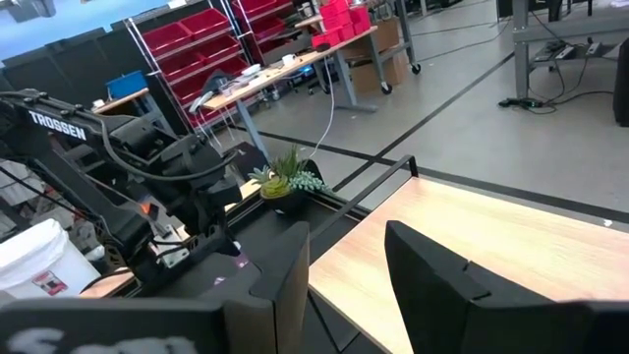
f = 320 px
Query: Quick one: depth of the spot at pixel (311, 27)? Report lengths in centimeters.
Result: 379.0 cm
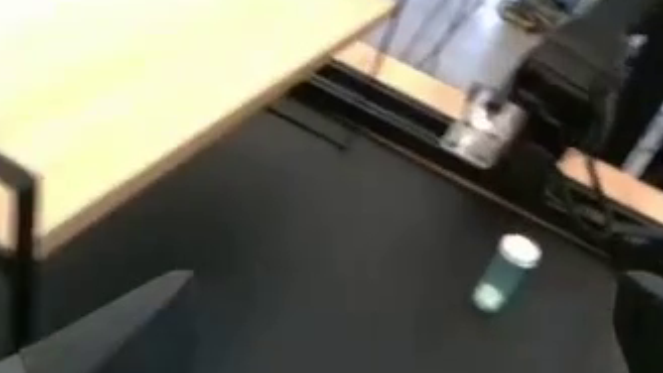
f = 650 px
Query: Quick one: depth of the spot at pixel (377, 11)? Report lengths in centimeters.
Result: 52.7 cm
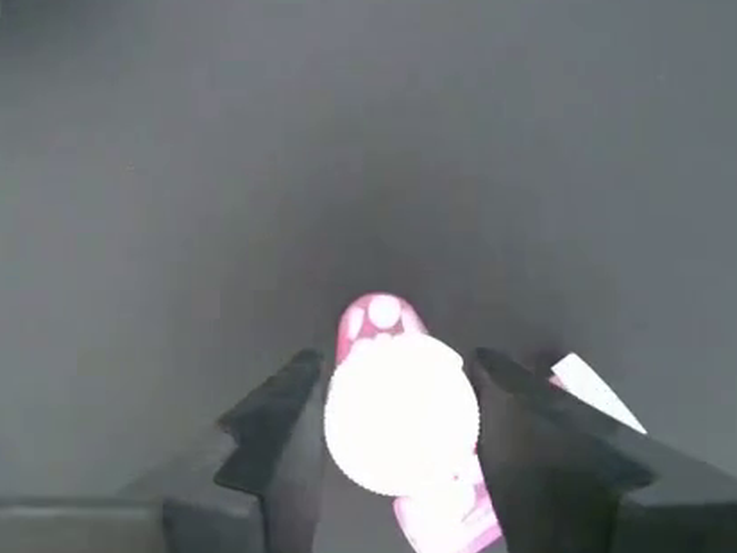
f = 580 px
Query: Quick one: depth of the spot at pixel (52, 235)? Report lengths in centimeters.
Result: 15.1 cm
